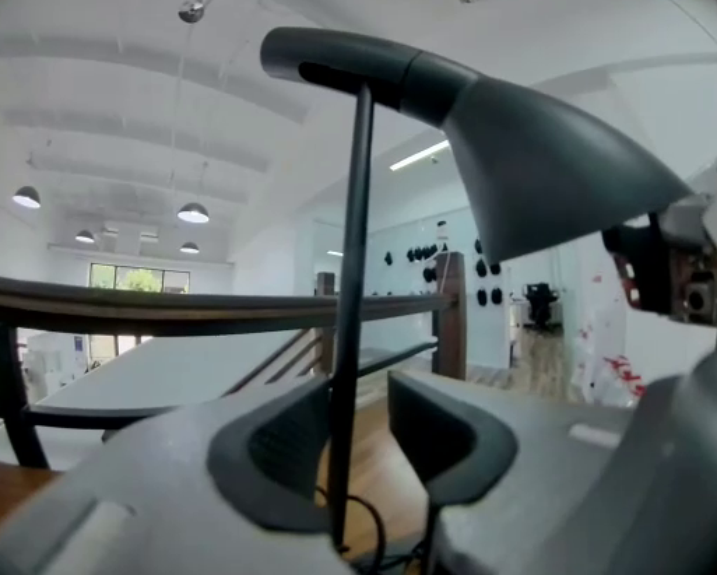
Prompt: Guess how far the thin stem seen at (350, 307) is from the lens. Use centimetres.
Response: The thin stem seen at (350, 307) sits about 11.0 cm away.

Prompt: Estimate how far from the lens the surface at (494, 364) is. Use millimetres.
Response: Somewhere near 2857 mm.

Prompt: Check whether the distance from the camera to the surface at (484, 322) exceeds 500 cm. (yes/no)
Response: No

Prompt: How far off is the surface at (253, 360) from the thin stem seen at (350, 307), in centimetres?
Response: Looks like 208.6 cm.

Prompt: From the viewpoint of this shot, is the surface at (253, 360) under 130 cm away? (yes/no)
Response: No

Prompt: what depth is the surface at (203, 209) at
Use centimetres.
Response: Roughly 285.3 cm from the viewpoint.

